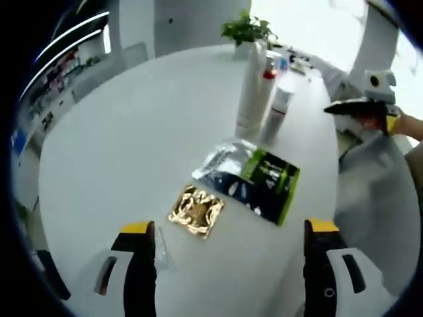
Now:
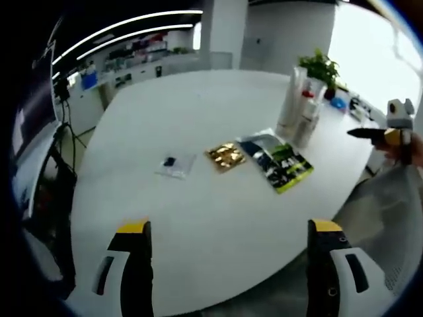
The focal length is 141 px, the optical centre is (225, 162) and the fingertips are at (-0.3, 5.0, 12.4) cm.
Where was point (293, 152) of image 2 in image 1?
[270, 157]
